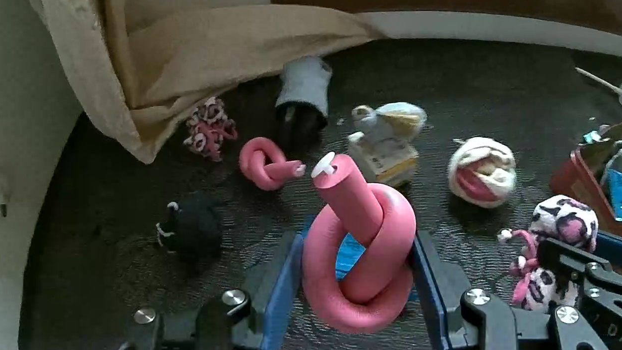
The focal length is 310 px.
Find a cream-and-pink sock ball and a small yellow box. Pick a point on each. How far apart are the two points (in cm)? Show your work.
Cream-and-pink sock ball: pixel (481, 169), depth ≈ 26.6 cm
Small yellow box: pixel (386, 156), depth ≈ 26.8 cm
Gap across the image ≈ 8.9 cm
Depth gap = 26.8 - 26.6 = 0.2 cm
Total distance = sqrt(gap across the image^2 + depth gap^2) = sqrt(8.9^2 + 0.2^2) = 8.9 cm
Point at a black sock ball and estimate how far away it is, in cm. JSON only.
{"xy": [191, 227], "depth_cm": 23.5}
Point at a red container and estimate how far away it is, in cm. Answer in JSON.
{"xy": [616, 177], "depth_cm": 21.7}
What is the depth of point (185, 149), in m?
0.332
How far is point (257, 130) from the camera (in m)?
0.345
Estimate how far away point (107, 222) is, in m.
0.271
